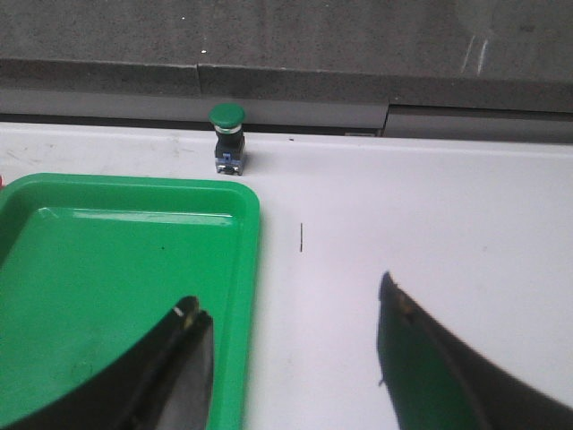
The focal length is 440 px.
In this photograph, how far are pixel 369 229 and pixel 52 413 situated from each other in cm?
41.6

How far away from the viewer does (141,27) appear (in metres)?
0.55

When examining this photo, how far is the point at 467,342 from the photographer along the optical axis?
1.252ft

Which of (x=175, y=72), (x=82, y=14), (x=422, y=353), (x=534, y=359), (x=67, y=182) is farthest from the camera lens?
(x=82, y=14)

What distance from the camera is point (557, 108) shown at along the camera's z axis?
20.27 inches

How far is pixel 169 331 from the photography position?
9.1 centimetres

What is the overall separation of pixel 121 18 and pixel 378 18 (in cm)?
33.0

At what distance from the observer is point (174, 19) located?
22.14 inches

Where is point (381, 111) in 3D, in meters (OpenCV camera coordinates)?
(0.121, -0.115, 0.547)

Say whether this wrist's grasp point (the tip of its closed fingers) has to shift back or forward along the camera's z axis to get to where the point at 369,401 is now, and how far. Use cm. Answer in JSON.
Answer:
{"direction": "forward", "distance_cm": 22.9}

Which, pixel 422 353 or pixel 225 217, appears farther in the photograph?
pixel 225 217

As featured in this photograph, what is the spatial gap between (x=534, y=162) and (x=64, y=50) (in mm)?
567

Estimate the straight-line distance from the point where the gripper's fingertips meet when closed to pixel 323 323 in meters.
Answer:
0.28

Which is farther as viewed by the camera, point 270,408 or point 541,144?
point 541,144

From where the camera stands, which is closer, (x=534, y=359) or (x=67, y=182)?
(x=534, y=359)

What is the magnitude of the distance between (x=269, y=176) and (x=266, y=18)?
21.6 cm

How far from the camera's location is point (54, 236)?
1.452 ft

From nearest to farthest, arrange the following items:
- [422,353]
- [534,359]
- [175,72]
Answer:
[422,353]
[534,359]
[175,72]

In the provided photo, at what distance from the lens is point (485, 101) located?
0.51 m

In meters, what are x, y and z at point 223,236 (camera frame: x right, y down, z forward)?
(-0.062, 0.032, 0.450)

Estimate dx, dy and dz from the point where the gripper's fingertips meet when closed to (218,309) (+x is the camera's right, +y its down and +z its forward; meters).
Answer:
(-0.062, 0.061, 0.276)

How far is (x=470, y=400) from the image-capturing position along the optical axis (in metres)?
0.07

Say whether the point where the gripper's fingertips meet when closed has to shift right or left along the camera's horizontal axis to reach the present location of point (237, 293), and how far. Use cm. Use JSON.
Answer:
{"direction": "left", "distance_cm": 4.2}

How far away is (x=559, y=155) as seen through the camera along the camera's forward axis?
1.803 ft

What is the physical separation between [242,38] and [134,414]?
0.53 metres

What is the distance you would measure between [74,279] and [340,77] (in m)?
0.34

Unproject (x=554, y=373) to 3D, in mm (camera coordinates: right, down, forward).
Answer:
(222, 138, 365)
